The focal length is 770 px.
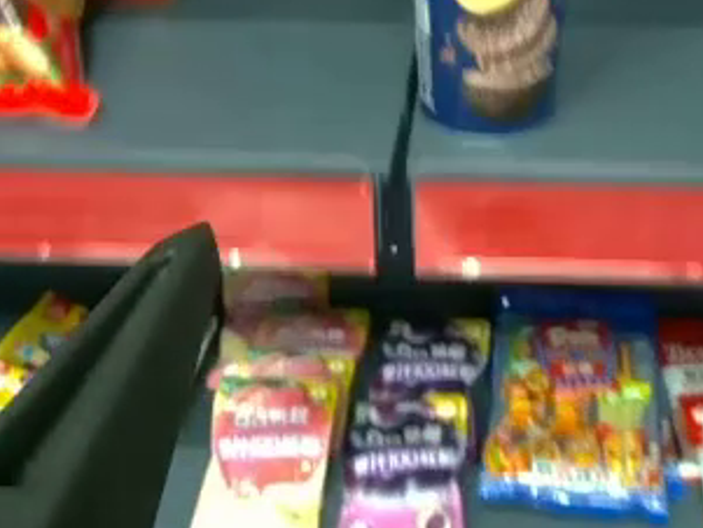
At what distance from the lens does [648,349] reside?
0.701 m

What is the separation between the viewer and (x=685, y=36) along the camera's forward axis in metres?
0.398

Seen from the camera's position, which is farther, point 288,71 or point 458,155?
point 288,71

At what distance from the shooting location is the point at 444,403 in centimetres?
69.3

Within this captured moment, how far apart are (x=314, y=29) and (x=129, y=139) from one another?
125 mm

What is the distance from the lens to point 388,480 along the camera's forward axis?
649 millimetres

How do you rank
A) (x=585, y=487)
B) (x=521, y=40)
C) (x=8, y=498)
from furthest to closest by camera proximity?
(x=585, y=487)
(x=521, y=40)
(x=8, y=498)

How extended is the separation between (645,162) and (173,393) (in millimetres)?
265

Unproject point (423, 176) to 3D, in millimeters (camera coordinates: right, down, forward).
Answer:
(32, -37, 331)

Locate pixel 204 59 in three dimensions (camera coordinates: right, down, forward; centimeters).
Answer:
(-7.5, -10.7, 42.1)

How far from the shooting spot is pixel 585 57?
0.390 m

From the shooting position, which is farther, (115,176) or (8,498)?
(115,176)

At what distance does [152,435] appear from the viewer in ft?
0.337

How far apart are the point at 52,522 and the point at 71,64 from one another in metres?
0.365

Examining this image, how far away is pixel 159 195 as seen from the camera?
35.9cm

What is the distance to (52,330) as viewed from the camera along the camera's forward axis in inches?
32.58

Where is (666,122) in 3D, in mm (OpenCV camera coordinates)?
(147, -66, 339)

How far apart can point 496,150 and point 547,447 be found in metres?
0.378

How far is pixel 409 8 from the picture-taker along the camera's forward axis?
1.454 ft

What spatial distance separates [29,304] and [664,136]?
28.68 inches

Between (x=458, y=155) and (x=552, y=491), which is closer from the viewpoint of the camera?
(x=458, y=155)

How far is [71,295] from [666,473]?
63.9cm

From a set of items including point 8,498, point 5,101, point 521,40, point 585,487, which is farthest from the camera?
point 585,487
